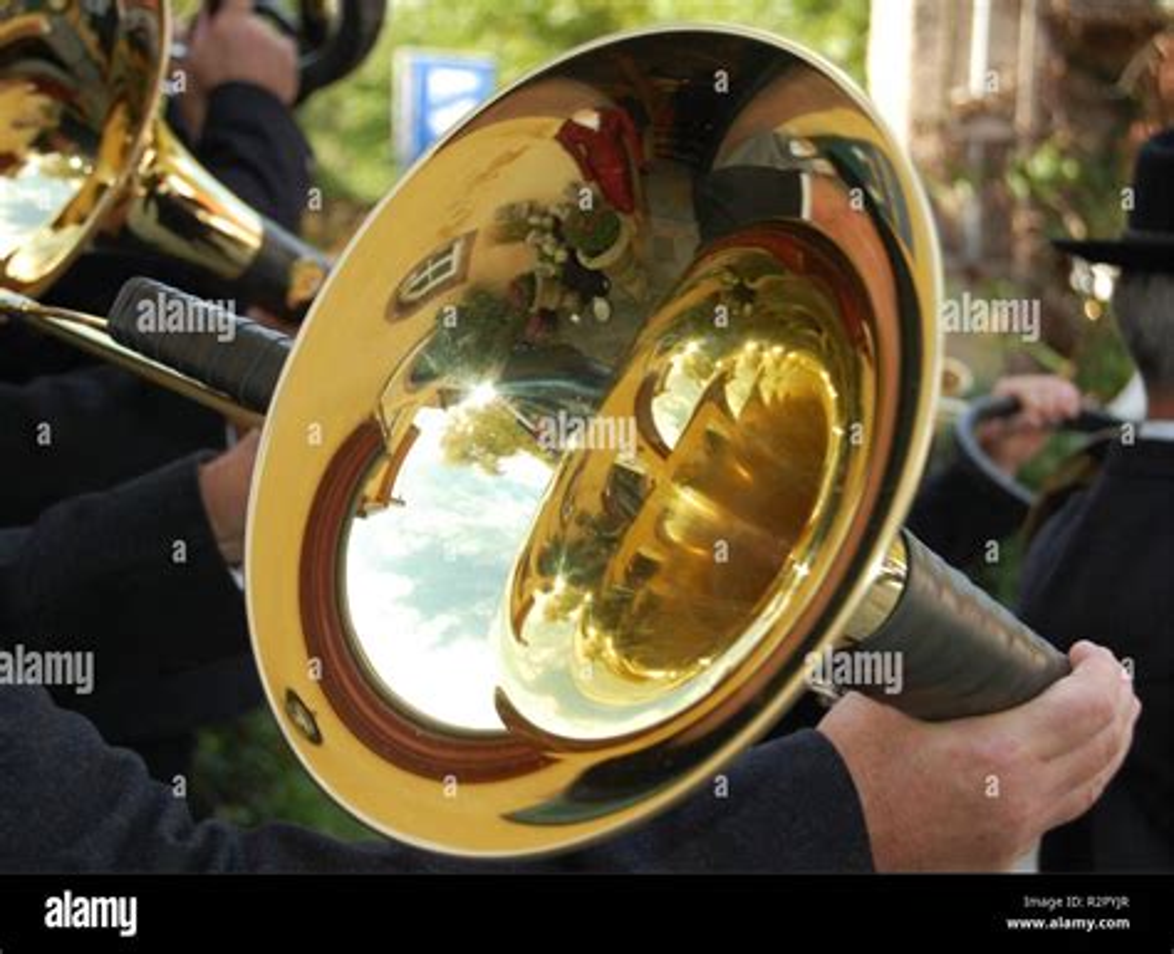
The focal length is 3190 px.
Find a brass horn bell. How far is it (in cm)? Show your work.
Position in the image: (613, 452)
Opposite edges: (397, 831), (828, 65)
Apparent size = √((828 - 397)² + (831 - 65)²) = 879 px
Real size ≈ 30.2 cm
Depth = focal length · real size / apparent size = 3190 · 30.2 / 879 = 109.6 cm
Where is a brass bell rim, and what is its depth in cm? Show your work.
Position in the image: (699, 724)
Opposite edges: (395, 836), (907, 159)
Apparent size = √((907 - 395)² + (836 - 159)²) = 849 px
Real size ≈ 26.0 cm
Depth = focal length · real size / apparent size = 3190 · 26.0 / 849 = 97.7 cm
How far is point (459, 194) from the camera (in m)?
1.117
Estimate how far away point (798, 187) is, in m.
1.051
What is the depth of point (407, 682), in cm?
106.4
